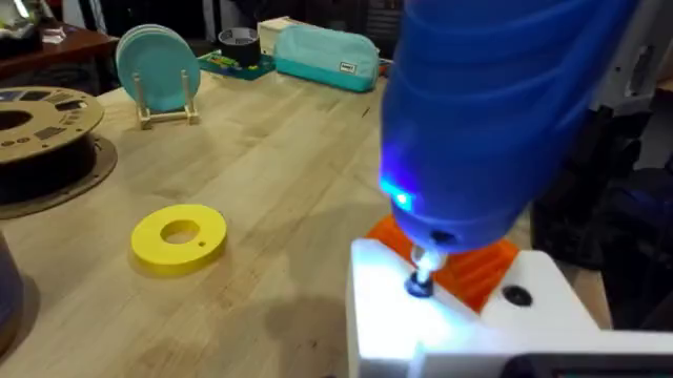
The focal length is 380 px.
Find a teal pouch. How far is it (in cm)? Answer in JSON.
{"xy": [314, 53], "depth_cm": 77.5}
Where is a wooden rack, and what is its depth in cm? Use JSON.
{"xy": [144, 118], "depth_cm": 57.4}
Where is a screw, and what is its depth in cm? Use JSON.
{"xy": [422, 284], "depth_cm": 12.6}
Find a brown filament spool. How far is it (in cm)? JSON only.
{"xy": [43, 137], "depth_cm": 40.8}
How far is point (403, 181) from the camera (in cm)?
9.5
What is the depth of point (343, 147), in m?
0.581
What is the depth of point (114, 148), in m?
0.519
